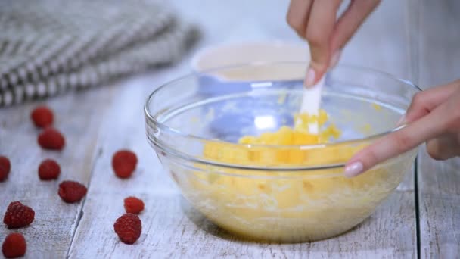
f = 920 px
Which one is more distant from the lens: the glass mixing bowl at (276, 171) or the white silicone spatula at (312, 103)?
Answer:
the white silicone spatula
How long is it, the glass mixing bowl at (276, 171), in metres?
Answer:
0.210m, roughly.
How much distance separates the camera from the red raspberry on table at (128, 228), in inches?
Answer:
Depth: 28.9in.
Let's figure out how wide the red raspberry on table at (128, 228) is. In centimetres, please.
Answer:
That'd be about 2.2cm.
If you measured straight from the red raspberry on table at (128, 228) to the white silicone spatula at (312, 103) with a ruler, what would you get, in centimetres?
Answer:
It comes to 20.5cm.
